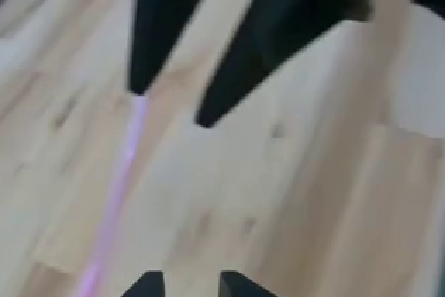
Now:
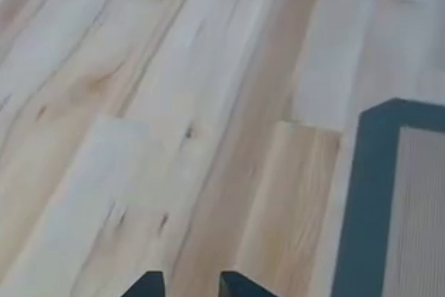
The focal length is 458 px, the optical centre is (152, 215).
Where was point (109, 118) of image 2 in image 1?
[191, 113]
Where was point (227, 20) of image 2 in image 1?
hidden
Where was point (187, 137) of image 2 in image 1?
[275, 136]
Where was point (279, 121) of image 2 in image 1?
[375, 125]
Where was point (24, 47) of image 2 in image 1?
[102, 34]
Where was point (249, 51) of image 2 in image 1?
[341, 47]
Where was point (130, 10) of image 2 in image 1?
out of view
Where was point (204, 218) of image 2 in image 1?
[294, 223]
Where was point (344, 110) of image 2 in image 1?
out of view
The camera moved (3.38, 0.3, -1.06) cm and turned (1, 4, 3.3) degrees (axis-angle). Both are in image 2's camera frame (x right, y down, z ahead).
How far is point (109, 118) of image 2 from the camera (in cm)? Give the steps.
In image 1: (191, 113)
Lens distortion: small
Corrected for the turn = (191, 113) rotated by (-1, -4, -3.3) degrees = (153, 121)
Disparity in x = 153 - 109 = 44 px
Pixels from centre = 153 - 152 = 1 px
Depth = (focal length · move right - pixels from centre · move ahead) / disparity = (458 · 3.38 - 1 · (-1.06)) / 44 = (1548.04 - (-1.06)) / 44 = 1549.1 / 44 = 35.2 cm
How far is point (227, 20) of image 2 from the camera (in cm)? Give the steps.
In image 1: hidden, so can't triangulate
Estimated depth ≈ 39.8 cm
